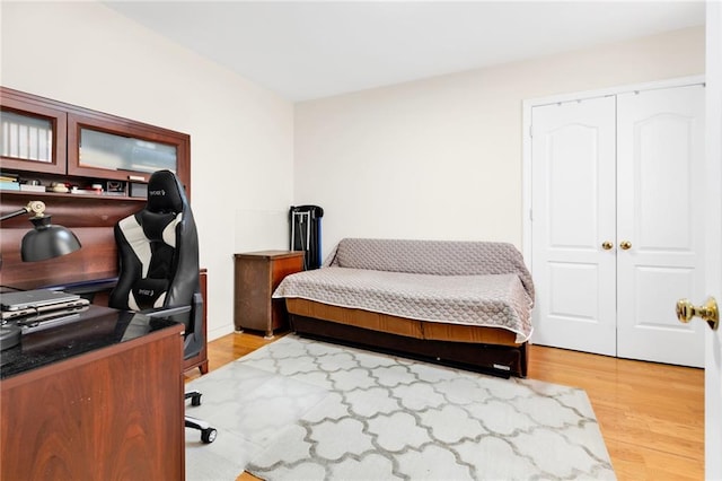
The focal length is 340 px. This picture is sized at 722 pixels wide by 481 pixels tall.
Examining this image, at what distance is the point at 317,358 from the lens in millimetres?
2727

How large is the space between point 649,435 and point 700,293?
144cm

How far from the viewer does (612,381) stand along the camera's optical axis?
7.82 feet

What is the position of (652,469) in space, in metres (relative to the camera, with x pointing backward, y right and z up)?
(-1.52, 1.28, -1.00)

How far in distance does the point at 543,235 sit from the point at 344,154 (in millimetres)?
2228

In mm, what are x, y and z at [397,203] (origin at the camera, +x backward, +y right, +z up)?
(-3707, 394, 394)

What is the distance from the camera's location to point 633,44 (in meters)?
2.74

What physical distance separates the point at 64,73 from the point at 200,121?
0.98 m

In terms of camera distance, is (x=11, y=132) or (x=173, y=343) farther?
(x=11, y=132)

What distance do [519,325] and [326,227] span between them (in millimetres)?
2453

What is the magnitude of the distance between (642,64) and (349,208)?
285cm

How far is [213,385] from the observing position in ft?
7.43

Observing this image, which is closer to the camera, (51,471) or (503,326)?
(51,471)

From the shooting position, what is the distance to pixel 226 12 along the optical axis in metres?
2.40

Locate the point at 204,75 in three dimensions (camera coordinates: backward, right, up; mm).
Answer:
(-3041, -1379, 1459)

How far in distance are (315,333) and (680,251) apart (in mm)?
2975

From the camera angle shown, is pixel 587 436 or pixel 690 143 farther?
pixel 690 143

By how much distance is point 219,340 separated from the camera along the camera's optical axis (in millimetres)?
3148

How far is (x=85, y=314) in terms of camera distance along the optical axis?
1156 mm

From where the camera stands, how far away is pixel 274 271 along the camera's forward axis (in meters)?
3.27

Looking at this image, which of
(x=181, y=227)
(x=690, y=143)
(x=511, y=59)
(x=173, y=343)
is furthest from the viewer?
(x=511, y=59)

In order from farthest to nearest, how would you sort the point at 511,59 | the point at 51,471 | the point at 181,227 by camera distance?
the point at 511,59, the point at 181,227, the point at 51,471

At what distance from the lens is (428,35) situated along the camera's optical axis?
2.71m
